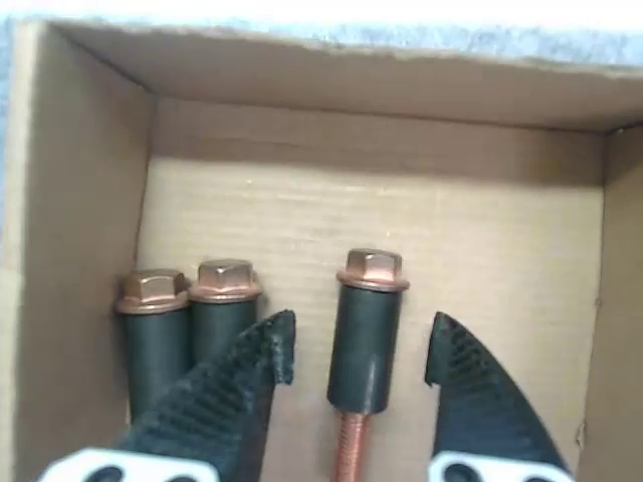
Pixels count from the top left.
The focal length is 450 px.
> In this image, which is closer: the spot at x=628, y=55 or the spot at x=534, y=121?
spot at x=628, y=55
> distance from camera to the spot at x=476, y=145? Give it in cm. Just the number.
14.0
> Work out how far the spot at x=95, y=138 is from the camera's viewpoint. Give it in cm. Just the number.
10.3
> I need to know which is nearer the camera, the spot at x=615, y=260 or the spot at x=495, y=427.
spot at x=495, y=427
> Does the spot at x=99, y=367 sit beyond the 20 centimeters mark from the camera?
Nope
> I want to know how far the spot at x=476, y=145 is from the spot at x=495, y=427. Give it in cm. Just the number.
8.6
> Roughly how far is the spot at x=534, y=121 from the spot at x=615, y=260 in the actual scene? Give it in cm. Just the number.
4.8
